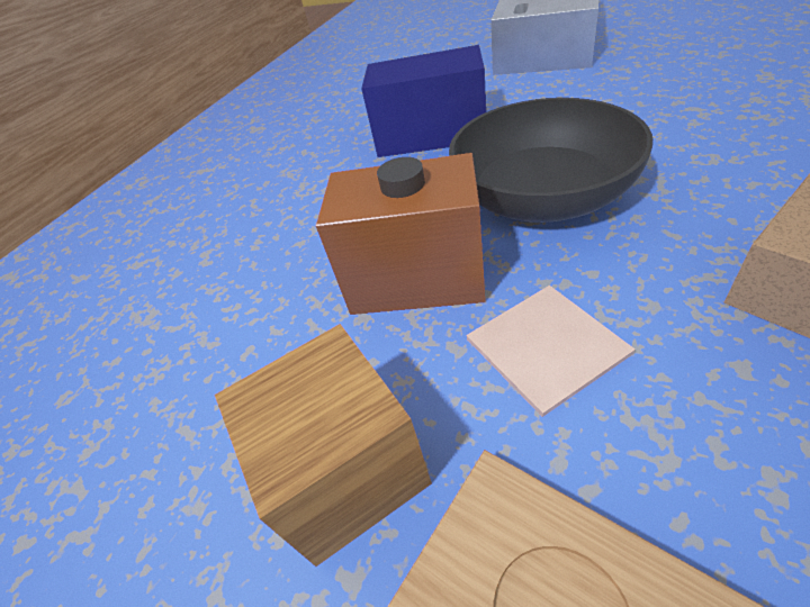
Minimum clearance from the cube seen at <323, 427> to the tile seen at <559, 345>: 5.6 cm
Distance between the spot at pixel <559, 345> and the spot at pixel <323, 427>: 12.5 cm
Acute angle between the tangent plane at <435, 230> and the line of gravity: 0°
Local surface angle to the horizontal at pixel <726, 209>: 0°
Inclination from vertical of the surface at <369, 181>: 90°
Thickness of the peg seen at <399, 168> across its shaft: 2.3 cm
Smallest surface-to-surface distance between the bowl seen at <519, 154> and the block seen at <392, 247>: 1.1 cm
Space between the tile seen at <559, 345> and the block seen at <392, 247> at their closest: 1.5 cm
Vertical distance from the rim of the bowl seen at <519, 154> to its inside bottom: 2.9 cm
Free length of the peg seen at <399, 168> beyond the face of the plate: 0.9 cm
